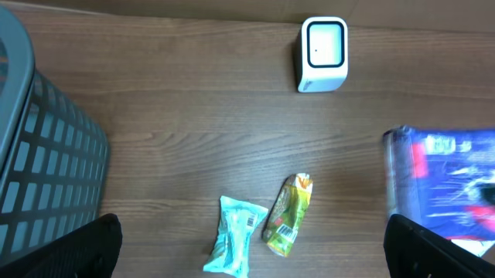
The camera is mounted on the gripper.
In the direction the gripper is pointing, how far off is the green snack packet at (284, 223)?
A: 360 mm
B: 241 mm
B

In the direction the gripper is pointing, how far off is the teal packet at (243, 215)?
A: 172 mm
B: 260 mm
B

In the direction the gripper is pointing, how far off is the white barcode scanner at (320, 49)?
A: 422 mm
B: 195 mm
A

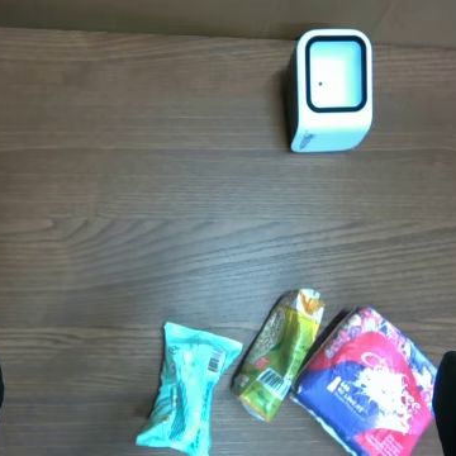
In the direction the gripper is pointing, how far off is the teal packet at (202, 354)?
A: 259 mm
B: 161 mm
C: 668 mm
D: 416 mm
A

